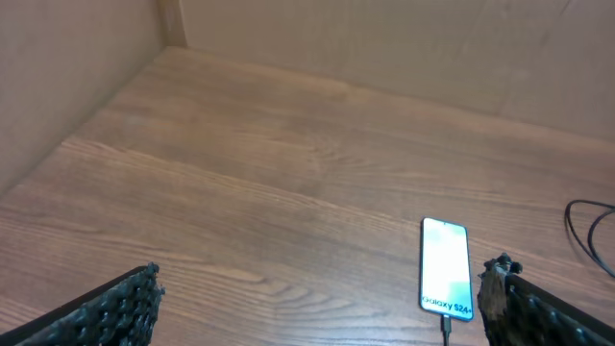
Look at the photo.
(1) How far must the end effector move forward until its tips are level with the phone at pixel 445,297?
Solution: Close to 26.1 cm.
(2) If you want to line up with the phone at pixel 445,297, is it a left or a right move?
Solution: That's right.
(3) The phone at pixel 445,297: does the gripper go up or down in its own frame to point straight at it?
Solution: You'd move down.
